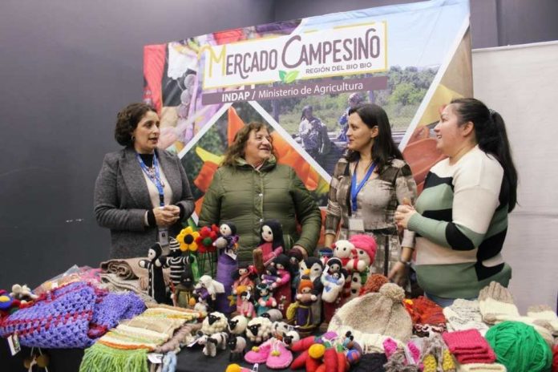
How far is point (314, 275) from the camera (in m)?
1.682
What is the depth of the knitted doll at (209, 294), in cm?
186.1
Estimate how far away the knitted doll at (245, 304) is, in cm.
175.9
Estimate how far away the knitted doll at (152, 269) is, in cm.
201.6
